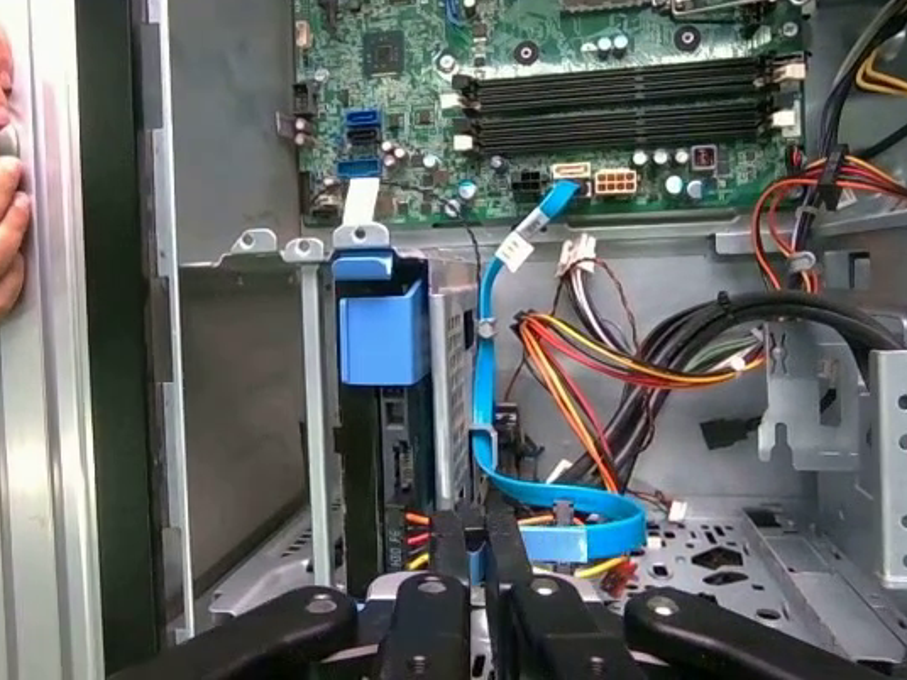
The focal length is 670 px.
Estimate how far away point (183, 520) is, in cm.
20.1
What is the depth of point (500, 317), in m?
0.340
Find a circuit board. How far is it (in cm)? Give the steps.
Position in the image: (489, 54)
Edge pixels: (296, 47), (802, 47)
Span in the image = 802 - 296 = 506 px
True span ≈ 24.3 cm
Distance from the camera = focal length × true span / span in the image = 670 × 24.3 / 506 = 32.2 cm
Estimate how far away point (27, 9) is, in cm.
40.2
